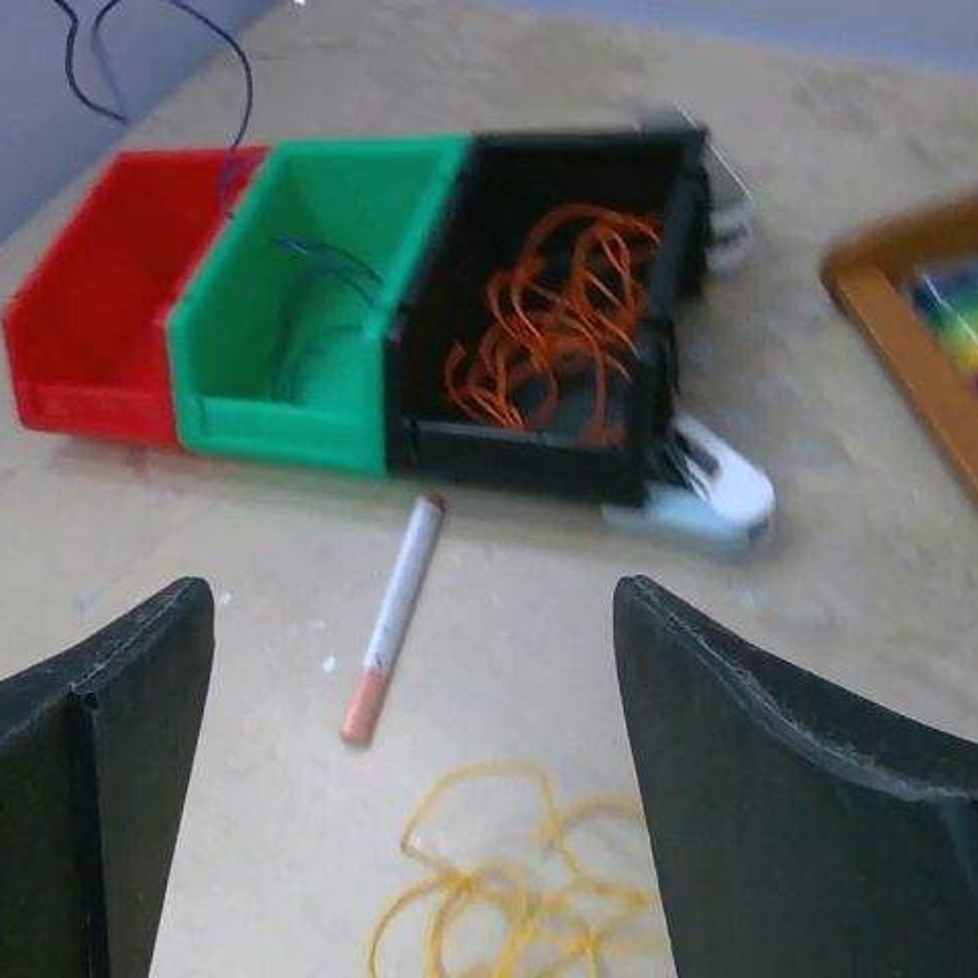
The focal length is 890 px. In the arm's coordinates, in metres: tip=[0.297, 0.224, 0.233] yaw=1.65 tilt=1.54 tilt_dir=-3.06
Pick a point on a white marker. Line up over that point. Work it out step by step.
White marker: pixel (430, 508)
Going straight down, the gripper lands at: (595, 896)
Gap right in the picture ≈ -0.055 m
Gap up in the picture ≈ 0.175 m
Picture right, in the arm's axes = (cos(yaw), sin(yaw)) = (cos(1.65), sin(1.65)) = (-0.079, 0.997)
Picture up, in the arm's axes = (-sin(yaw), cos(yaw)) = (-0.997, -0.079)
Move = gap right × picture right + gap up × picture up = -0.055 × (-0.079, 0.997) + 0.175 × (-0.997, -0.079) = (-0.170, -0.069) m
New position = tip + move = (0.297, 0.224) + (-0.170, -0.069) = (0.127, 0.155) m
Length of the move = √((-0.170)² + (-0.069)²) = 0.183 m
Lined up before the move (within 0.02 m)? 0.183 ≥ 0.02, so no
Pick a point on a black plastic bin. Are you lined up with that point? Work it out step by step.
Black plastic bin: pixel (628, 172)
Going straight down, the gripper lands at: (595, 896)
Gap right in the picture ≈ 0.065 m
Gap up in the picture ≈ 0.313 m
Picture right, in the arm's axes = (cos(yaw), sin(yaw)) = (cos(1.65), sin(1.65)) = (-0.079, 0.997)
Picture up, in the arm's axes = (-sin(yaw), cos(yaw)) = (-0.997, -0.079)
Move = gap right × picture right + gap up × picture up = 0.065 × (-0.079, 0.997) + 0.313 × (-0.997, -0.079) = (-0.317, 0.040) m
New position = tip + move = (0.297, 0.224) + (-0.317, 0.040) = (-0.020, 0.264) m
Length of the move = √((-0.317)² + 0.040²) = 0.320 m
Lined up (within 0.02 m)? 0.320 ≥ 0.02, so no
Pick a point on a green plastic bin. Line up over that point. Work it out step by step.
Green plastic bin: pixel (274, 324)
Going straight down, the gripper lands at: (595, 896)
Gap right in the picture ≈ -0.143 m
Gap up in the picture ≈ 0.311 m
Picture right, in the arm's axes = (cos(yaw), sin(yaw)) = (cos(1.65), sin(1.65)) = (-0.079, 0.997)
Picture up, in the arm's axes = (-sin(yaw), cos(yaw)) = (-0.997, -0.079)
Move = gap right × picture right + gap up × picture up = -0.143 × (-0.079, 0.997) + 0.311 × (-0.997, -0.079) = (-0.299, -0.167) m
New position = tip + move = (0.297, 0.224) + (-0.299, -0.167) = (-0.002, 0.057) m
Length of the move = √((-0.299)² + (-0.167)²) = 0.342 m
Lined up before the move (within 0.02 m)? 0.342 ≥ 0.02, so no
